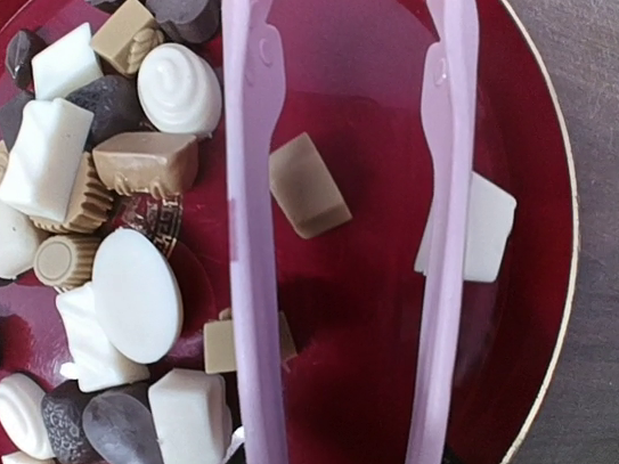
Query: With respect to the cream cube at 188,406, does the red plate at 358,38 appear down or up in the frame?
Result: up
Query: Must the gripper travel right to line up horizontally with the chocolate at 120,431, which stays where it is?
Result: no
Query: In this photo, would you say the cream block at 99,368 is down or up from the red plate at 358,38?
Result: down
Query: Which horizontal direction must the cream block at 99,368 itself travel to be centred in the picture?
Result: right
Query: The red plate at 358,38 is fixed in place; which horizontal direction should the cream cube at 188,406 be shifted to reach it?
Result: right
